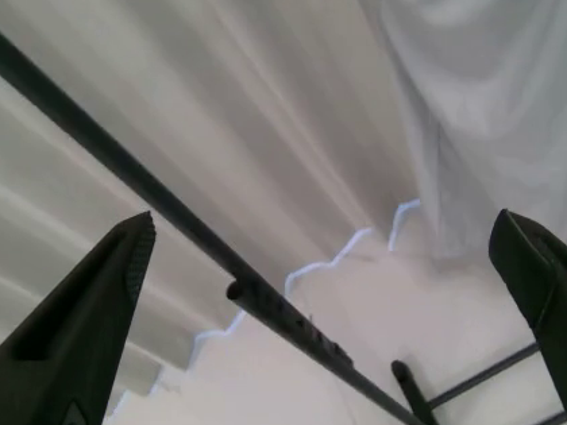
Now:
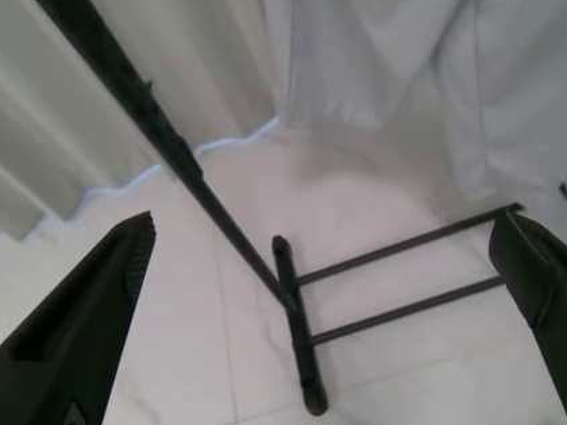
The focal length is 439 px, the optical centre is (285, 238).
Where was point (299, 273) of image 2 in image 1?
[427, 397]
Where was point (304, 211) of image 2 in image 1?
[412, 327]
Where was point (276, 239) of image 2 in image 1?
[394, 365]
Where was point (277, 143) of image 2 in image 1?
[366, 261]
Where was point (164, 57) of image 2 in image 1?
[252, 215]
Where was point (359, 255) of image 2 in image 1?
[483, 367]
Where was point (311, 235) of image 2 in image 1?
[427, 351]
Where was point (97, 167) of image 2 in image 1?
[206, 318]
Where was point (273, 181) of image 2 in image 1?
[372, 300]
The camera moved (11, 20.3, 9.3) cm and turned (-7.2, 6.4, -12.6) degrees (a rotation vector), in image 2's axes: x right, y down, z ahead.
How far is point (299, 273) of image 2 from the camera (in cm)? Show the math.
In image 1: (427, 397)
Lens distortion: small
With the camera's turn undone = (427, 397) rotated by (7.2, -6.4, 12.6) degrees = (341, 354)
Shift in y = 354 − 273 = 81 px
Pixels from centre = 354 − 238 = 116 px
Depth = (focal length × move down − pixels from centre × move ahead) ÷ shift = (439 × 20.3 − 116 × 9.3) ÷ 81 = (8911.7 − 1078.8) ÷ 81 = 7832.9 ÷ 81 = 96.7 cm
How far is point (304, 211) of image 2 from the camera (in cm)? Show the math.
In image 1: (412, 327)
Lens distortion: small
With the camera's turn undone = (412, 327) rotated by (7.2, -6.4, 12.6) degrees = (343, 289)
Shift in y = 289 − 211 = 78 px
Pixels from centre = 289 − 238 = 51 px
Depth = (focal length × move down − pixels from centre × move ahead) ÷ shift = (439 × 20.3 − 51 × 9.3) ÷ 78 = (8911.7 − 474.3) ÷ 78 = 8437.4 ÷ 78 = 108.2 cm
